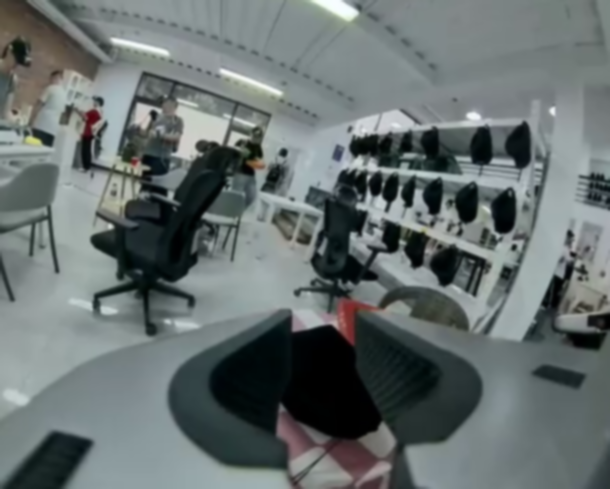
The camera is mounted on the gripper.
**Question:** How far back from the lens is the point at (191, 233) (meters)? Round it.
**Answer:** 1.2

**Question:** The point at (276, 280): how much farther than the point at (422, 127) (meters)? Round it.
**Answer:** 0.8

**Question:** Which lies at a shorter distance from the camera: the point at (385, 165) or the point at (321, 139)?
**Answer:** point at (385, 165)

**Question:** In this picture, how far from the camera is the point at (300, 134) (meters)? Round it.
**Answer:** 4.5

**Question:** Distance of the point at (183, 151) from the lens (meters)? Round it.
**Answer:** 4.1

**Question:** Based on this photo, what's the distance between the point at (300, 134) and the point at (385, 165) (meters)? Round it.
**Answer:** 3.1

